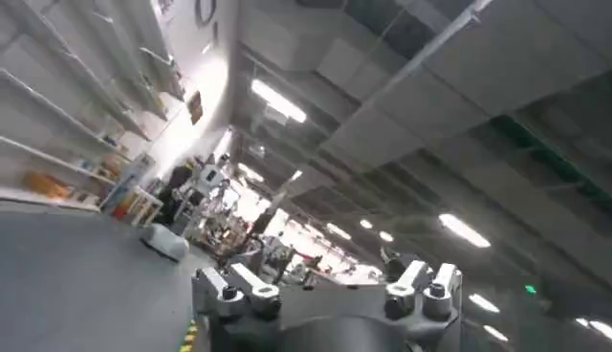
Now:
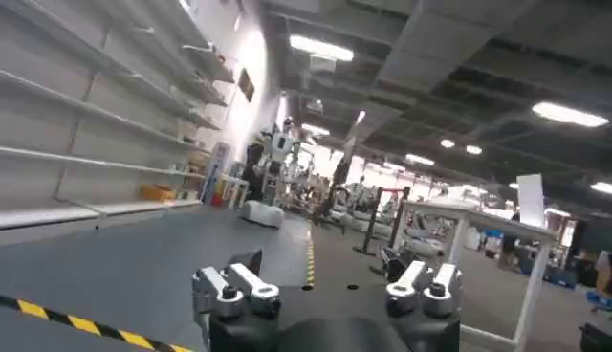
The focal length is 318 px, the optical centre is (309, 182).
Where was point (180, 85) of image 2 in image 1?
[122, 83]
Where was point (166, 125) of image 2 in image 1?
[90, 117]
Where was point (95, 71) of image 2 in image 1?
[22, 32]
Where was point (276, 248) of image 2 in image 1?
[168, 284]
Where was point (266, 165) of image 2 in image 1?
[188, 192]
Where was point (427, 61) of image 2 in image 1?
[367, 147]
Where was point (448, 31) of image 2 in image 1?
[390, 128]
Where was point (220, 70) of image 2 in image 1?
[172, 84]
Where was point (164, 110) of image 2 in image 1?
[94, 101]
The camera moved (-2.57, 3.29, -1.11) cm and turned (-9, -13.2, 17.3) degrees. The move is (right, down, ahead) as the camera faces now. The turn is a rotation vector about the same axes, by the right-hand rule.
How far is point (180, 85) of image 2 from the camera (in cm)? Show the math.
In image 1: (122, 83)
Lens distortion: small
With the camera's turn undone = (122, 83) rotated by (9, 13.2, -17.3) degrees = (177, 87)
Parallax in x = 177 − 180 = -3 px, too small to triangulate
Estimated depth ≈ 302.1 cm
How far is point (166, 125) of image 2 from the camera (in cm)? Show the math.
In image 1: (90, 117)
Lens distortion: small
With the camera's turn undone = (90, 117) rotated by (9, 13.2, -17.3) degrees = (165, 127)
Parallax in y = 127 − 125 = 2 px, too small to triangulate
Estimated depth ≈ 300.1 cm
